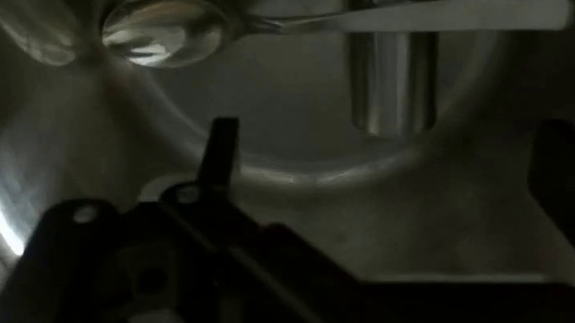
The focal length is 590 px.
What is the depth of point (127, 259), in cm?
11.1
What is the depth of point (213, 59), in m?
0.23
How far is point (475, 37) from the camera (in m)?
0.23
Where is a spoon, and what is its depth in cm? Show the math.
Pixel: (174, 26)
Opposite edges: (102, 26), (566, 26)
Apparent size = 566 − 102 = 464 px
True size ≈ 15.2 cm
Distance from the camera = focal length × true size / apparent size = 590 × 15.2 / 464 = 19.3 cm
